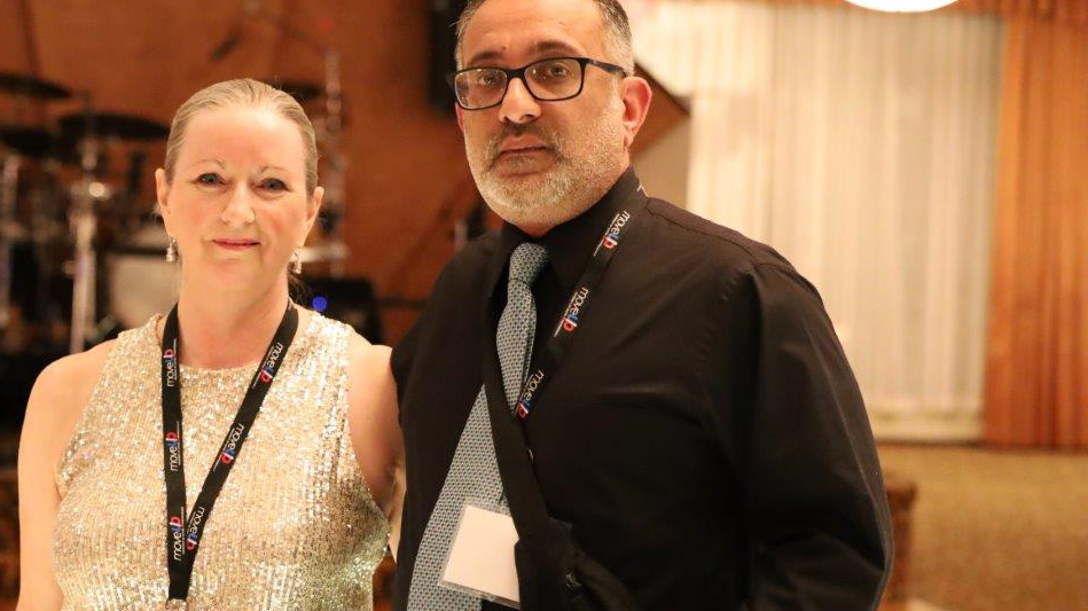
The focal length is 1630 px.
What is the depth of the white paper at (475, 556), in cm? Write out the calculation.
Edge pixels: (481, 507), (481, 599)
Real span: about 8.3 cm
Apparent span = 599 - 507 = 92 px
Distance from the camera = focal length * real span / apparent span = 1630 * 8.3 / 92 = 147.1 cm
